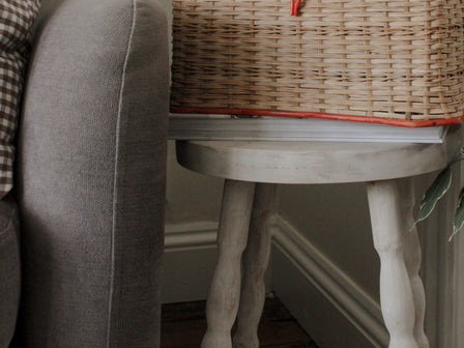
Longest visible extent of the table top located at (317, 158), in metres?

0.30 m

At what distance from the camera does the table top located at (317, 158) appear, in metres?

1.30 m

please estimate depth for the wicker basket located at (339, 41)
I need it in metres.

1.34 m

